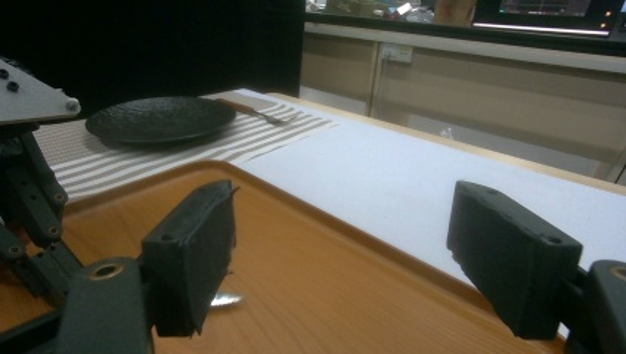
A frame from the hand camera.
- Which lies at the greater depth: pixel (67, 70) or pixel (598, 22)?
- pixel (598, 22)
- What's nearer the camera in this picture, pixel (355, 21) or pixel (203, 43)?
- That's pixel (203, 43).
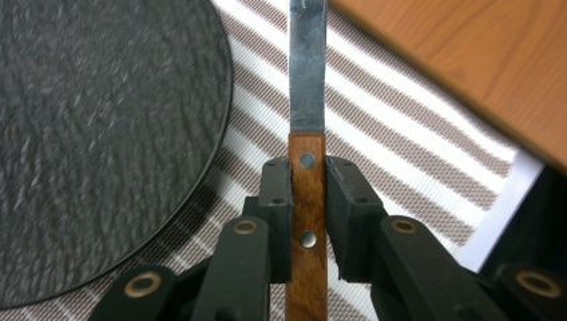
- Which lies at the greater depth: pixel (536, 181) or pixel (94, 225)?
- pixel (536, 181)
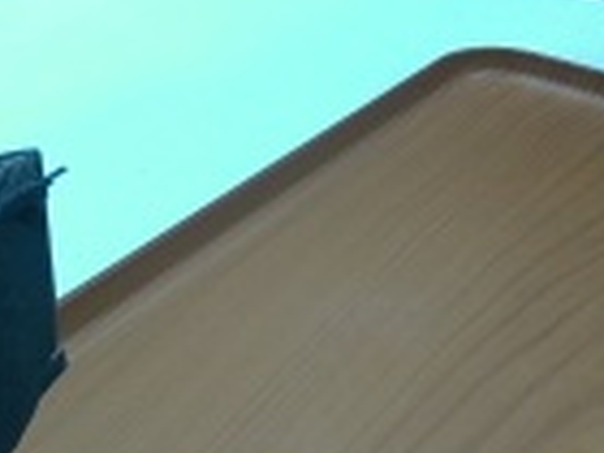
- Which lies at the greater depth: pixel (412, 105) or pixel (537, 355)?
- pixel (412, 105)
